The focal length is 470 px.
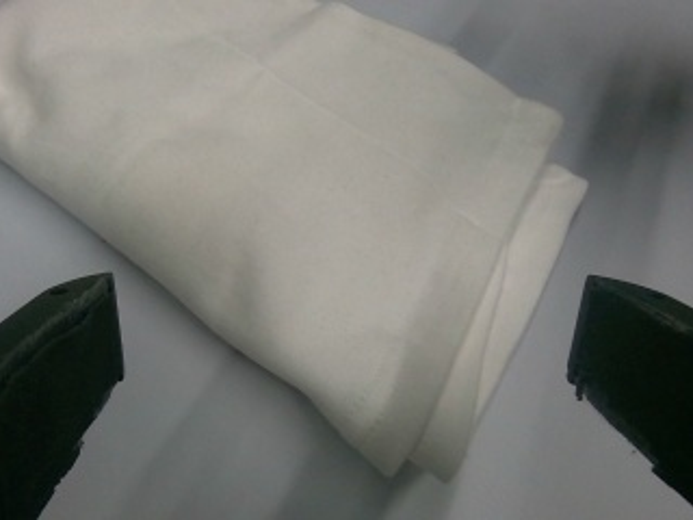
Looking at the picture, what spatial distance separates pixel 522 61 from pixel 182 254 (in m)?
0.21

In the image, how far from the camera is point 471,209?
163 mm

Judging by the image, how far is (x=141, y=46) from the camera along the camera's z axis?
0.16 metres

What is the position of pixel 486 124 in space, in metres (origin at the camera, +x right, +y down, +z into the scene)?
(0.049, -0.048, 0.173)

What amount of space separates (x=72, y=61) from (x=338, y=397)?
13.5 cm

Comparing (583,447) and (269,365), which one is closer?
(269,365)

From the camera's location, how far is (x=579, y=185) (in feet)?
0.63

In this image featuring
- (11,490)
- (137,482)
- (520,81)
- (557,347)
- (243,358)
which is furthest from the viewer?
(520,81)

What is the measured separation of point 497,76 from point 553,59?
0.04 m

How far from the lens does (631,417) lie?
0.07 m

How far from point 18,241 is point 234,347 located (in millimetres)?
77

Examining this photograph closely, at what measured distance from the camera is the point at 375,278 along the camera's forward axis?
5.37 inches

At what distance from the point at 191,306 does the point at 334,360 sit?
4.3 cm

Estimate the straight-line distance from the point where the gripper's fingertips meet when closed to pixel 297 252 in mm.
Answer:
23

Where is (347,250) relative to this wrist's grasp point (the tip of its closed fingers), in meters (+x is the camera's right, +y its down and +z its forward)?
(0.001, -0.010, 0.024)

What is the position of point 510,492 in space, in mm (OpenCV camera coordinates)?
(45, 65, 134)

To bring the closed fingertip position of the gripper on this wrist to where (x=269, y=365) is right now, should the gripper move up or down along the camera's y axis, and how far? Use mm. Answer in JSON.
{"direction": "down", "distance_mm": 20}

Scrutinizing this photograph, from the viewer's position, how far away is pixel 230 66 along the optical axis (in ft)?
0.55

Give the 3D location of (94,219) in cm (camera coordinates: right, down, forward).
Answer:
(-7.5, -1.2, 13.3)

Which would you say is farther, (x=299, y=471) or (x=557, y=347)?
(x=557, y=347)

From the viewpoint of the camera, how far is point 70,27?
15.1 centimetres

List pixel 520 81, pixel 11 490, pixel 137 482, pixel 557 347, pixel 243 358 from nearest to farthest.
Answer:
pixel 11 490 < pixel 137 482 < pixel 243 358 < pixel 557 347 < pixel 520 81

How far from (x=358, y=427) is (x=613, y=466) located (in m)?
0.09

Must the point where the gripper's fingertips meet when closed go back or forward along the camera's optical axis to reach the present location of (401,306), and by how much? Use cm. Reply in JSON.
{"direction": "forward", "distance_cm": 2.1}

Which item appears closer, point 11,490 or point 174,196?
point 11,490

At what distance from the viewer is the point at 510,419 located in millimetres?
146

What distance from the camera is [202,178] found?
5.31 inches
